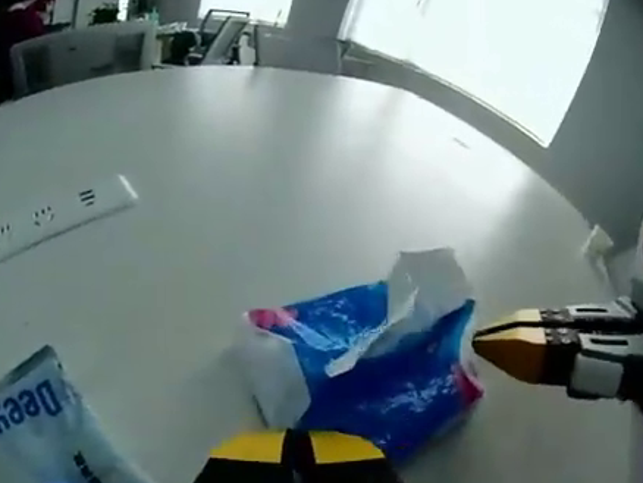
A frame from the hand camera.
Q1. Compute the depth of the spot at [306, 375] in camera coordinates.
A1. The depth is 116 mm.

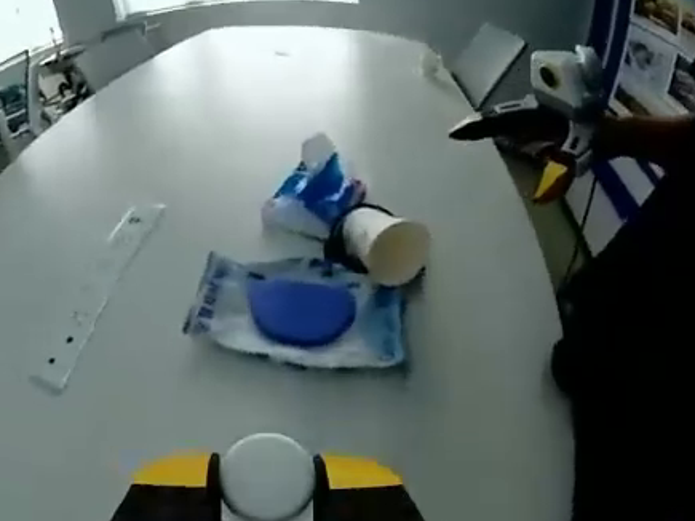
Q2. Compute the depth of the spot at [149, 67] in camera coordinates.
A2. The depth is 973 mm.

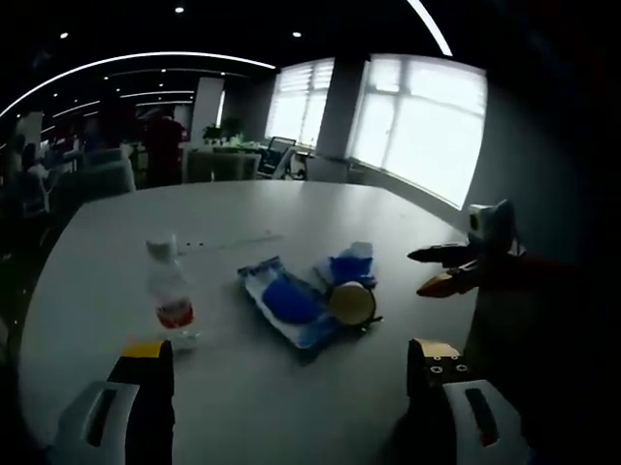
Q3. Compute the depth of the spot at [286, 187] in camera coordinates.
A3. The depth is 1013 mm.

